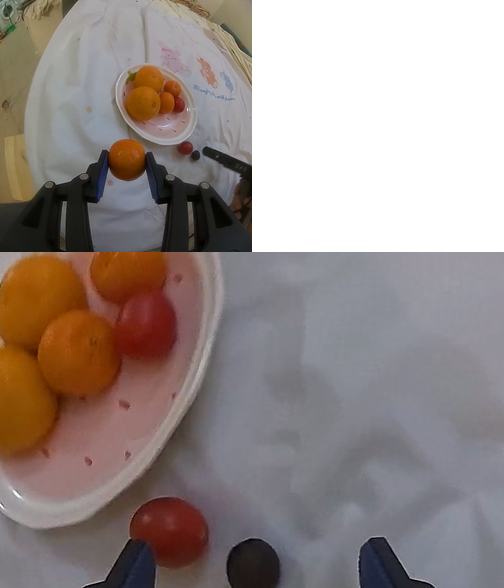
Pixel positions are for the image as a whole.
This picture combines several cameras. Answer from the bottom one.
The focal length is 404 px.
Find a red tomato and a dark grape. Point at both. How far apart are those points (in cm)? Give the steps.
Red tomato: pixel (170, 531), depth ≈ 15.4 cm
Dark grape: pixel (252, 569), depth ≈ 14.6 cm
Difference across the image ≈ 3.4 cm
Depth difference = 15.4 − 14.6 = 0.8 cm
Straight-line distance = √(difference across the image² + depth difference²) = √(3.4² + 0.8²) = 3.5 cm
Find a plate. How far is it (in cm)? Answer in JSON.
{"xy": [168, 427], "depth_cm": 15.5}
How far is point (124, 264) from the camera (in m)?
0.18
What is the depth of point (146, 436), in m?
0.18
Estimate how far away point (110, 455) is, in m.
0.20
